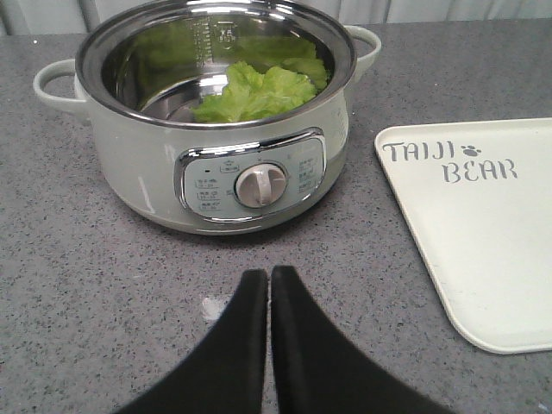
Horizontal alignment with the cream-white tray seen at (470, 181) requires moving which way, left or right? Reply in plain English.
With respect to the fingers, the cream-white tray seen at (470, 181) is located on the right.
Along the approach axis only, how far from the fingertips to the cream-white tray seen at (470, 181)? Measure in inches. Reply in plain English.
Counting only the direction the gripper points, the cream-white tray seen at (470, 181) is ahead of the jaw tips by 12.1 inches.
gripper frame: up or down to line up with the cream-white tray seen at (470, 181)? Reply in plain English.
In the tool frame, pointing straight at the cream-white tray seen at (470, 181) requires the gripper to move down.
